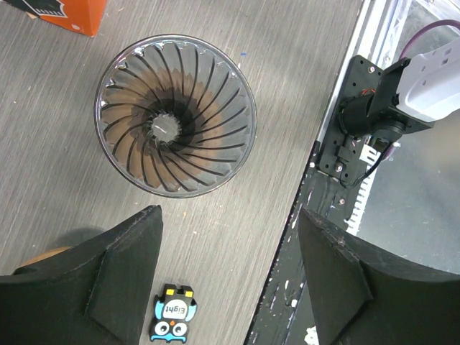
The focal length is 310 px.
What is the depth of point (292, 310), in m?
0.477
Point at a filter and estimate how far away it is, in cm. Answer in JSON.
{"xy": [176, 106], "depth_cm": 26.6}
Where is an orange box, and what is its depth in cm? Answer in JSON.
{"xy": [76, 14], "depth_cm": 31.9}
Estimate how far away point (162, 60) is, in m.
0.219
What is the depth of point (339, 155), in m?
0.483
